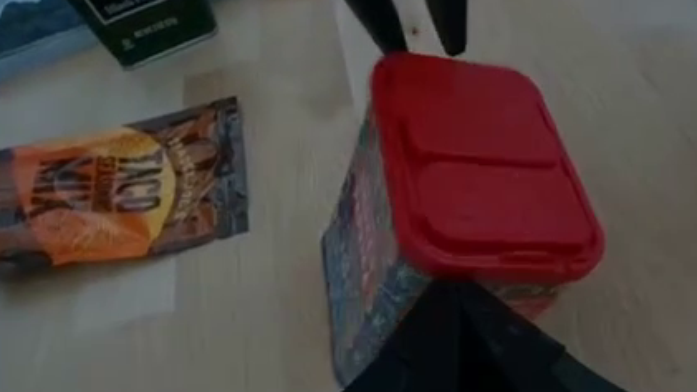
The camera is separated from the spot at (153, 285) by 0.23 m.
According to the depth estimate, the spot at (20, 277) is 0.25 m from the camera.
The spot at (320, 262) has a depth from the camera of 0.22 m.
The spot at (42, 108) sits 0.31 m from the camera.
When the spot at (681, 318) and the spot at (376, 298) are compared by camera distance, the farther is the spot at (681, 318).
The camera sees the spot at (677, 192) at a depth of 0.19 m.
